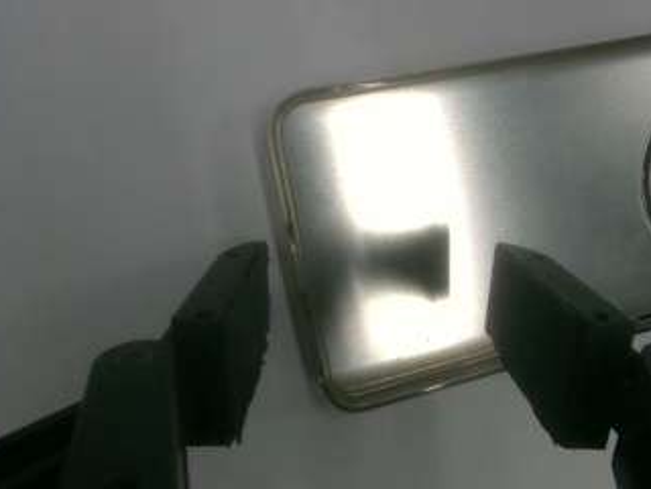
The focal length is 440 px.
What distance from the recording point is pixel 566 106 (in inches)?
4.76

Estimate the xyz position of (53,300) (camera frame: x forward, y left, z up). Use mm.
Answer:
(108, 65, -13)

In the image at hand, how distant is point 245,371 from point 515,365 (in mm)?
52

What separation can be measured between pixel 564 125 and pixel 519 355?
0.073 m

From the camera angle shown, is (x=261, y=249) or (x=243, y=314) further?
(x=261, y=249)

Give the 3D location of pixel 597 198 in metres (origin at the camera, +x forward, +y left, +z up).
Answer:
(0.128, -0.081, 0.014)

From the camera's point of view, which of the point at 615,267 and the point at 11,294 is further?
the point at 615,267

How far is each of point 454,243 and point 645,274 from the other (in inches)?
2.63

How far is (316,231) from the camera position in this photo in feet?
0.378

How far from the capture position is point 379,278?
12.1cm

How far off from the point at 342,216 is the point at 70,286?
2.70 inches

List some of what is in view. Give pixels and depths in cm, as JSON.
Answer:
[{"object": "dark phone case", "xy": [479, 192], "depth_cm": 12.1}]

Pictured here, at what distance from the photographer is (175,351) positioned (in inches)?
2.61

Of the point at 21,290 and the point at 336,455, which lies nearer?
the point at 21,290

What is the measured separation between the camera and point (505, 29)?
114 mm

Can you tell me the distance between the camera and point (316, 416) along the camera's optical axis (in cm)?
12.5

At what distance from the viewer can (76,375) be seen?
0.112m

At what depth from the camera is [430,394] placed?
13.0 cm
